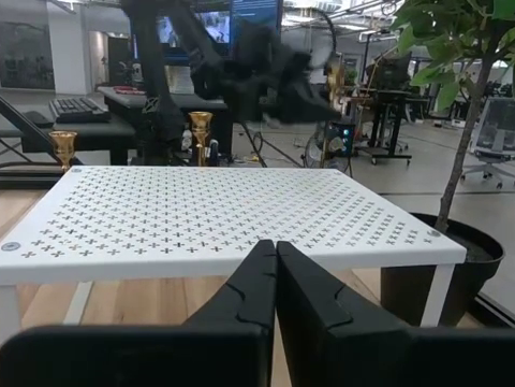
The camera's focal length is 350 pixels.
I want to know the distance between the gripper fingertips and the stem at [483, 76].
about 33.4 cm
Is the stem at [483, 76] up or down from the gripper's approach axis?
up
